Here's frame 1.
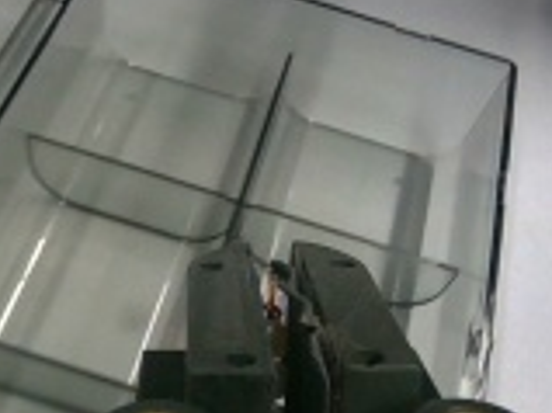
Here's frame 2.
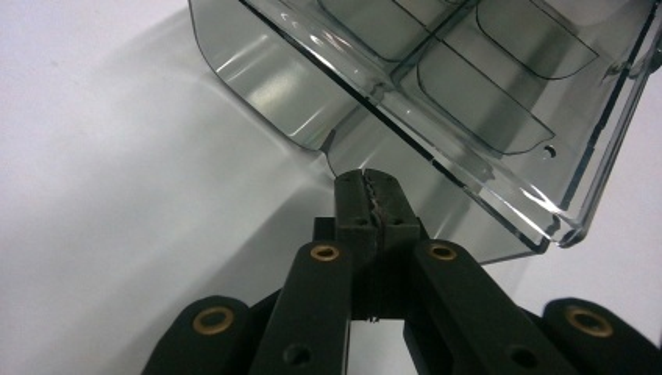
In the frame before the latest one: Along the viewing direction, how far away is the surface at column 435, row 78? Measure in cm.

23.1 centimeters

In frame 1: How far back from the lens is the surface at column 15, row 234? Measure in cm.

20.7 centimeters

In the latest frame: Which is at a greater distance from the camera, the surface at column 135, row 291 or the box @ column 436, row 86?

The box @ column 436, row 86

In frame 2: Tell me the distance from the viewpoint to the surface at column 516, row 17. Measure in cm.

18.8 centimeters

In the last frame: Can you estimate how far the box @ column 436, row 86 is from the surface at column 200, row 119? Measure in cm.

10.2 centimeters

